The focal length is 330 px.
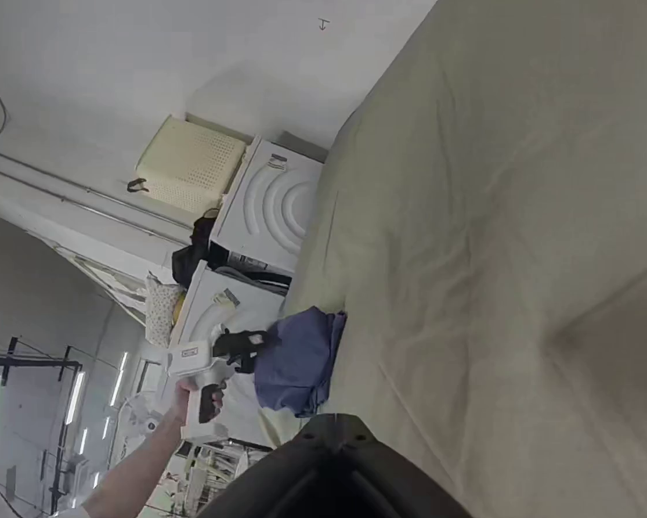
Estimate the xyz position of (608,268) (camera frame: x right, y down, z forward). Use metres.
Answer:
(0.147, 0.003, 0.128)

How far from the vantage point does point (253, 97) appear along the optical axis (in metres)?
1.36

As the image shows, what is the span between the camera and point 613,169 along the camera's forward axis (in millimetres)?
137

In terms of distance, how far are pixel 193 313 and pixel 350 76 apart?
3.459ft

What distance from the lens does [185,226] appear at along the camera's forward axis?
2.06 meters

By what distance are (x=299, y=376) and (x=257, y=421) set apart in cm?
69.9

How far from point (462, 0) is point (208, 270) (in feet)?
3.68

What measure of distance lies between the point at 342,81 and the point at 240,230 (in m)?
0.71

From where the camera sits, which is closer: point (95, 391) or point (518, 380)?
point (518, 380)

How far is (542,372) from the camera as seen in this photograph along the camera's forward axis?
0.15 meters

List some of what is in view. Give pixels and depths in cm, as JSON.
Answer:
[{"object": "shirt", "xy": [299, 364], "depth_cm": 50.9}, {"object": "bed", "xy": [624, 248], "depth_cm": 12.2}]

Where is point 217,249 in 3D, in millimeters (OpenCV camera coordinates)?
(-415, -37, 1250)

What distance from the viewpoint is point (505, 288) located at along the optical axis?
202 millimetres

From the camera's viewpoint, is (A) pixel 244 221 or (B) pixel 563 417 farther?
(A) pixel 244 221

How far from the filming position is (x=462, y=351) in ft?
0.73

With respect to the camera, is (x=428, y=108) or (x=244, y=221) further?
(x=244, y=221)

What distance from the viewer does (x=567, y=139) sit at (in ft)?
0.58

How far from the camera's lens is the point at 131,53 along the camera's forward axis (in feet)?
3.92
